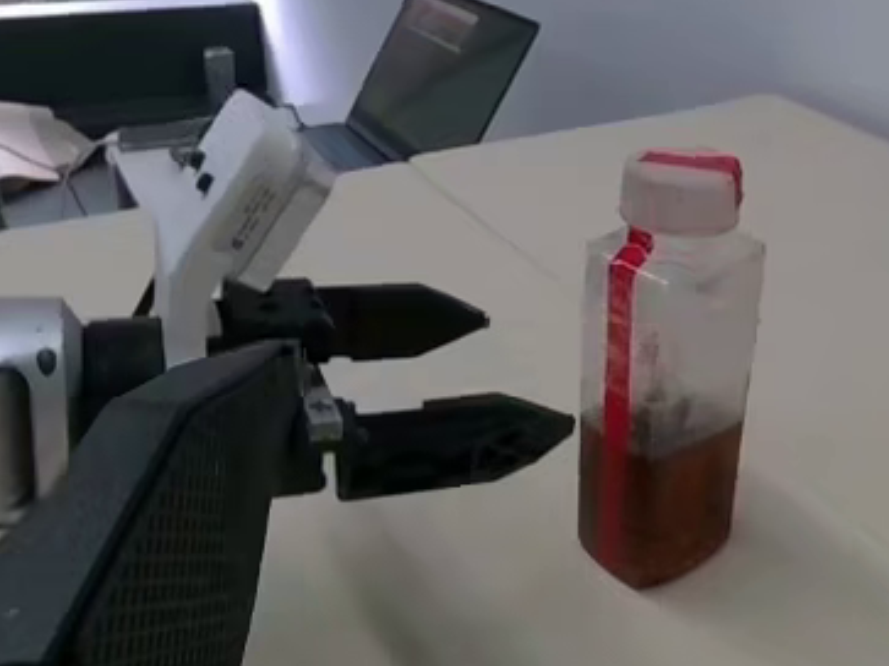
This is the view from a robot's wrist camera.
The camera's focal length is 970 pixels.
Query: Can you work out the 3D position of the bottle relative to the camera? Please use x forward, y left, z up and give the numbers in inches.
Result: 11.7, -1.8, 0.0
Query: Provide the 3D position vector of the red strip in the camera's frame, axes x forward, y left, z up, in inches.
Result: 12.0, -1.3, 0.3
